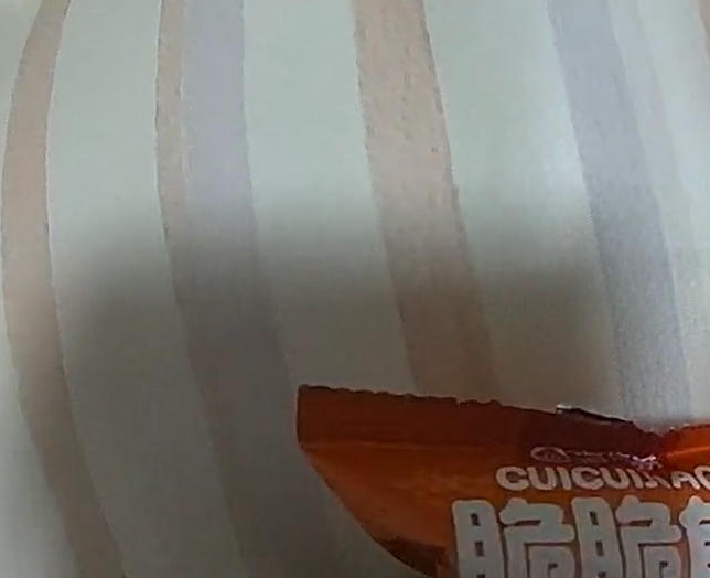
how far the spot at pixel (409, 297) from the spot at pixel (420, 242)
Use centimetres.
Roughly 0.9 cm.
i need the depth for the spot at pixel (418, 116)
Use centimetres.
The camera is 11.7 cm from the spot at pixel (418, 116).
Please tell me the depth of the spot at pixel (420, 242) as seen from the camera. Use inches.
4.5 in from the camera.
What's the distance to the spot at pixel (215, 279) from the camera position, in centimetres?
About 12.2 cm from the camera.
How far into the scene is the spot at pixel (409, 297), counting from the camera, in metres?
About 0.113 m.
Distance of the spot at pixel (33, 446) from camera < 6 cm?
nope
